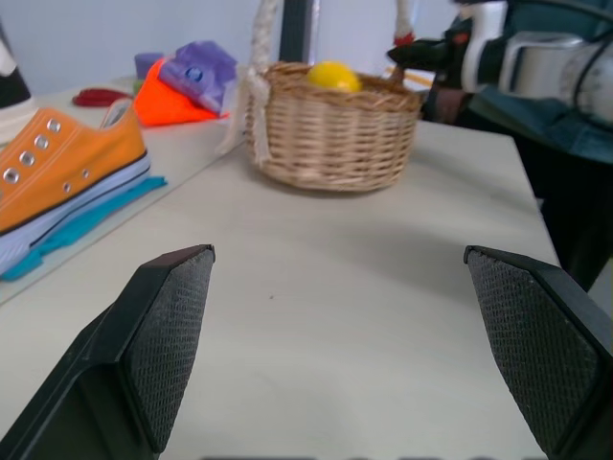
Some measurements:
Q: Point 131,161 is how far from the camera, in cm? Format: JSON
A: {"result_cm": 36.8}
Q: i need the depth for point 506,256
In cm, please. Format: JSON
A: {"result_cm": 8.8}
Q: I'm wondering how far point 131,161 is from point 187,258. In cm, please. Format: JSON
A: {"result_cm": 32.6}
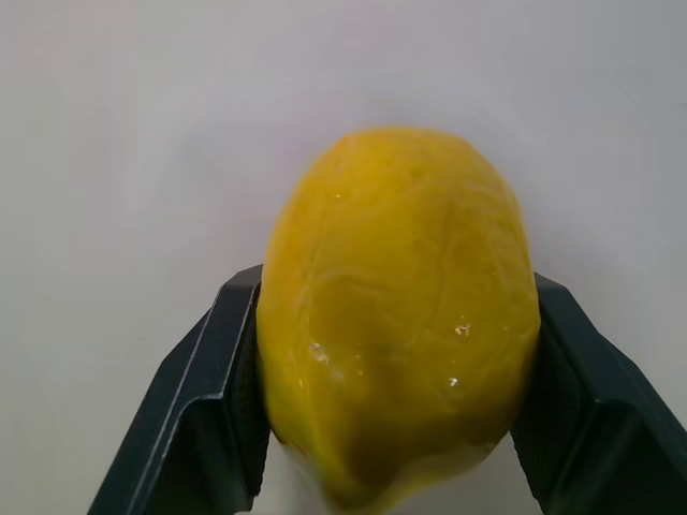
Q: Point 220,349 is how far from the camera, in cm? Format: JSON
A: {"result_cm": 6.4}
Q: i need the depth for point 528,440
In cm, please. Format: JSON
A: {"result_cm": 7.1}
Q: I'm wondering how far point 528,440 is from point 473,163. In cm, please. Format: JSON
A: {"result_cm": 5.0}
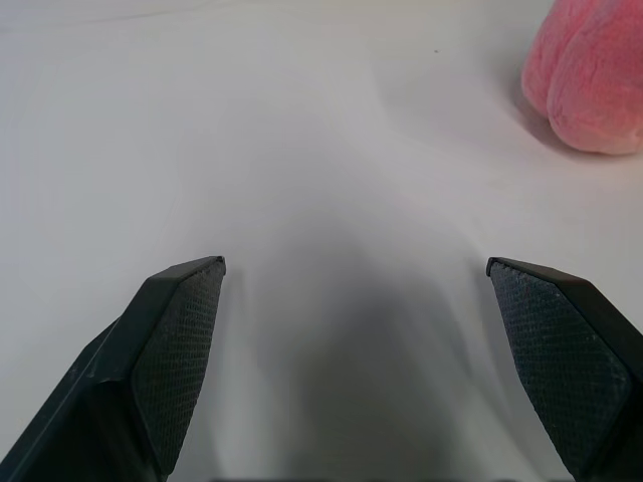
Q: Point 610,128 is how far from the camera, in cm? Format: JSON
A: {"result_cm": 13.2}
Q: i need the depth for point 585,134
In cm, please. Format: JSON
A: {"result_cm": 13.9}
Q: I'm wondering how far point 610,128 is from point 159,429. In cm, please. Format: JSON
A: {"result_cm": 15.7}
